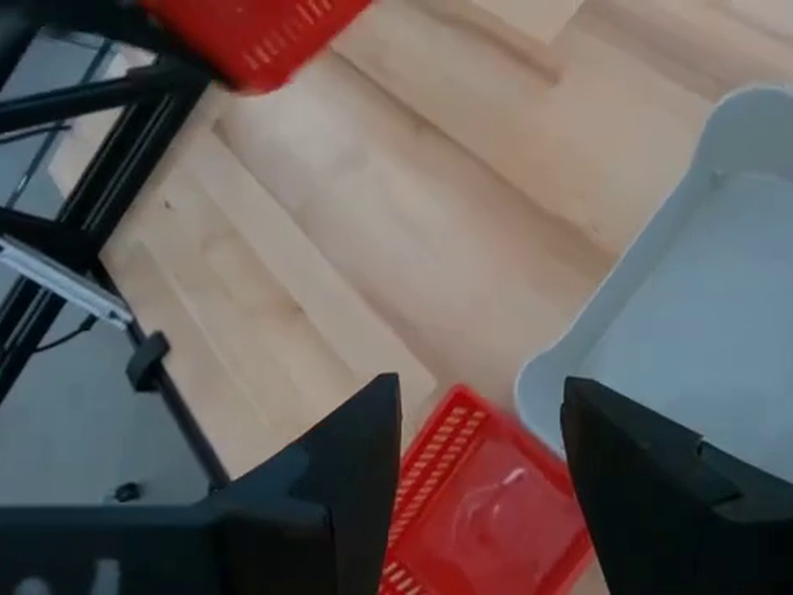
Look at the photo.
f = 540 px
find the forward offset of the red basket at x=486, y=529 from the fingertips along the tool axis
About 0.175 metres.
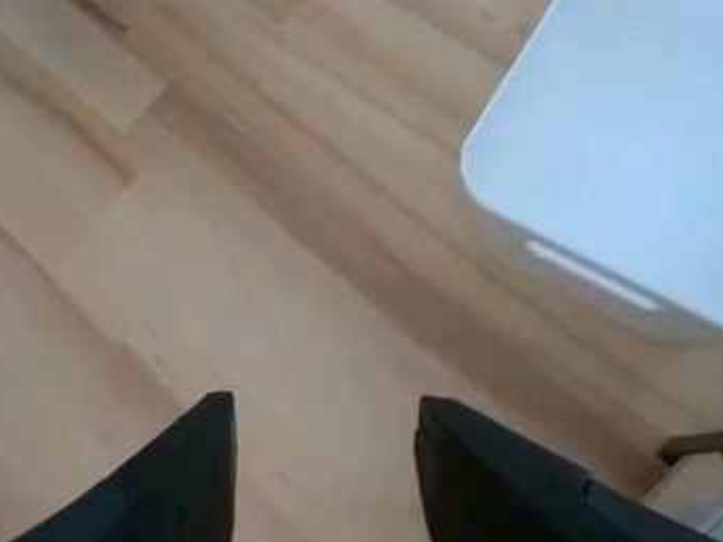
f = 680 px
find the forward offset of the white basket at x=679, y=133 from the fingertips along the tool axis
About 0.253 metres.
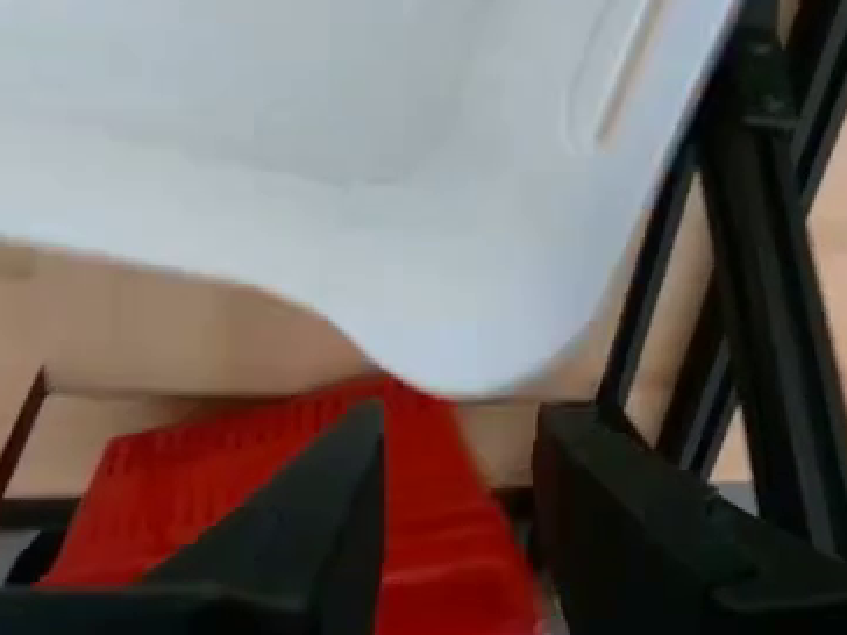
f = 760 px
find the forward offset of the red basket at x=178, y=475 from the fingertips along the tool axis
About 0.121 metres.
